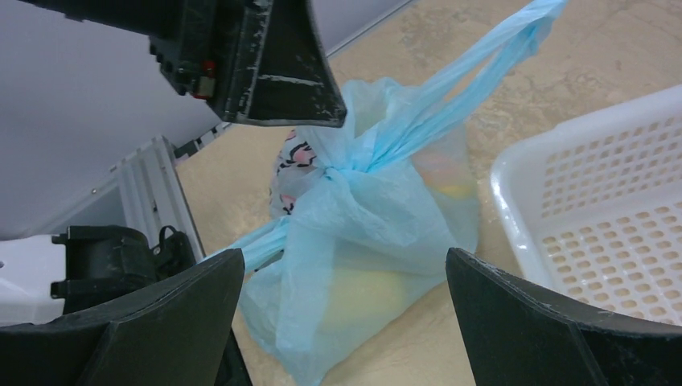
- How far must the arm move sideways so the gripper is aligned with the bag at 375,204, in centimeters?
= 2.2 right
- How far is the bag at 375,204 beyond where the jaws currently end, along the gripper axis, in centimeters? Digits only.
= 8.6
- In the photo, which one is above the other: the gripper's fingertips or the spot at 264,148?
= The spot at 264,148.
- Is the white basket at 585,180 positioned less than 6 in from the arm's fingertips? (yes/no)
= No.
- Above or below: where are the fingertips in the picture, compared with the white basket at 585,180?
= Below.
